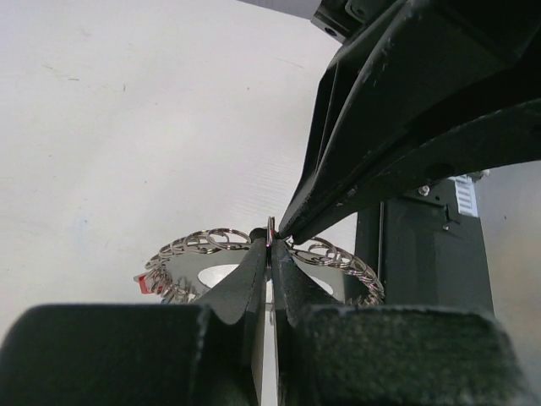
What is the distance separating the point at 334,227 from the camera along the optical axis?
404mm

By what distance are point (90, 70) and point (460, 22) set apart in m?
0.522

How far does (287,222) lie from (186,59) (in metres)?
0.446

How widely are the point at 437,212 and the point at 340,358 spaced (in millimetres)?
452

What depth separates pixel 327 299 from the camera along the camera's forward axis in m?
0.083

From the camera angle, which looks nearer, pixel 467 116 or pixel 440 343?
pixel 440 343

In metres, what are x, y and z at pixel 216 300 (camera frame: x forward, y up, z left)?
(0.081, -0.023, 0.014)

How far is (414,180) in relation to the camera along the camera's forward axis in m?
0.111

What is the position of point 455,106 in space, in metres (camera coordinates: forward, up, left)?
(0.085, 0.026, -0.047)

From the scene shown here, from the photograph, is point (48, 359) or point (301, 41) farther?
point (301, 41)

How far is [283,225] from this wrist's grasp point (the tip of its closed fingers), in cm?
1.4

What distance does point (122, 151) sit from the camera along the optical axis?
405 millimetres

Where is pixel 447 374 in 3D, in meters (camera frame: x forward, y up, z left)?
(0.029, -0.015, -0.016)

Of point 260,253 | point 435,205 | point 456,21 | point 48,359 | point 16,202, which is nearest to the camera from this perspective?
point 48,359

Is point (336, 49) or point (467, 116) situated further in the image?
point (336, 49)

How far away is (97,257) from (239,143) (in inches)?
8.58

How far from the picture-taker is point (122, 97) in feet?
1.471

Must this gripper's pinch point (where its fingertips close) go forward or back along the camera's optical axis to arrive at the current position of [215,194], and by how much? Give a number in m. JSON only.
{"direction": "forward", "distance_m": 0.247}

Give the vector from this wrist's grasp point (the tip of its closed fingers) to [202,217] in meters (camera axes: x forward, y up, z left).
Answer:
(0.229, 0.006, 0.078)

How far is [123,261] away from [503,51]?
0.350 metres

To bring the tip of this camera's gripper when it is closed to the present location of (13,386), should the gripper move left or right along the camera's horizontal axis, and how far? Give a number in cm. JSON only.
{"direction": "left", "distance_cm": 2.1}

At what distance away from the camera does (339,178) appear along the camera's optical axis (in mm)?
120

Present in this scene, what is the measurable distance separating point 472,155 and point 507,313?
38.2cm

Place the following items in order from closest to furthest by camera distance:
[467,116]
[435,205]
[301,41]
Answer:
[467,116] < [435,205] < [301,41]

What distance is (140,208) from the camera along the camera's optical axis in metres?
0.372

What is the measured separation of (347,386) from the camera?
0.096 feet

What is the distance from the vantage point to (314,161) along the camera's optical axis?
6.14 inches
